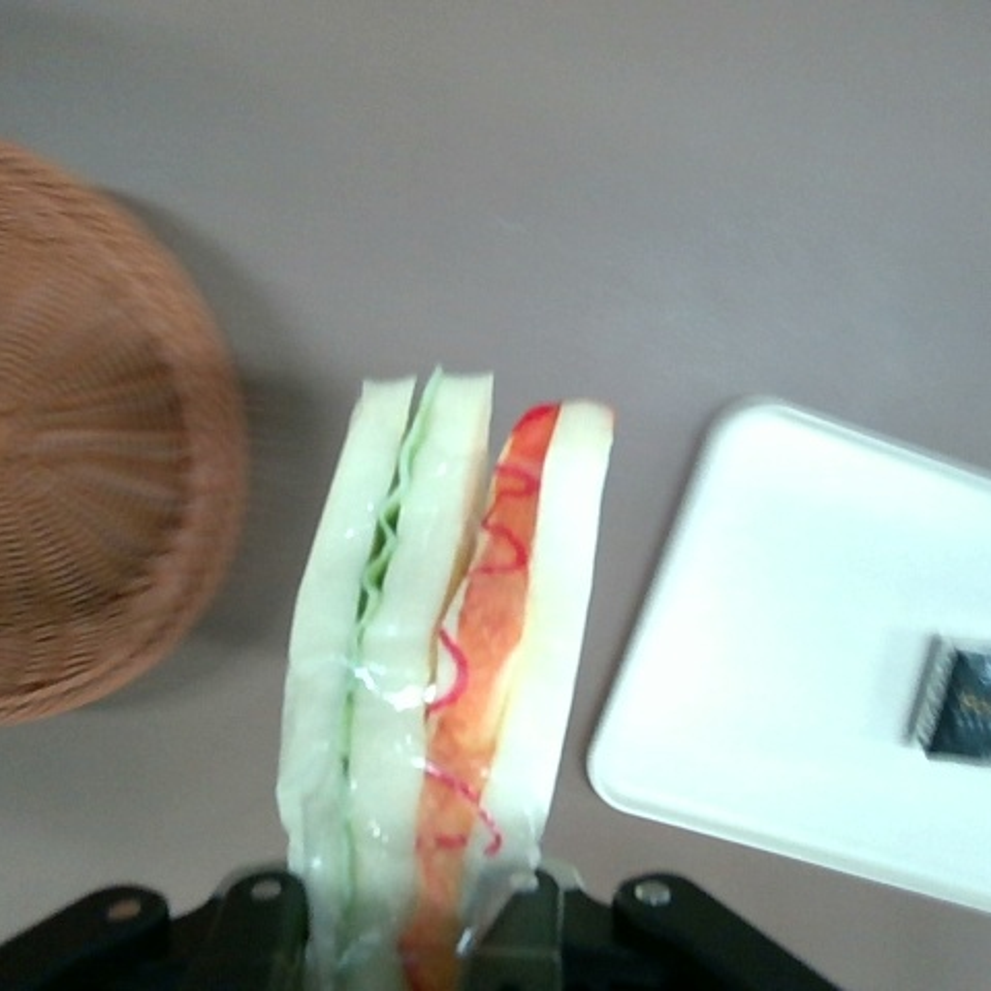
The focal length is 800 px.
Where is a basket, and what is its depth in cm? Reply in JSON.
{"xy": [7, 424], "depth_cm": 42.9}
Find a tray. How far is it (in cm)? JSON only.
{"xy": [781, 622], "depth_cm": 48.7}
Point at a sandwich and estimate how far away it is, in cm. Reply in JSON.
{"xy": [440, 661], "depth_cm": 11.4}
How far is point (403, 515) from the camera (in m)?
0.123
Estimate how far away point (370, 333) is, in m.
0.443
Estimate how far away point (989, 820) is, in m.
0.521
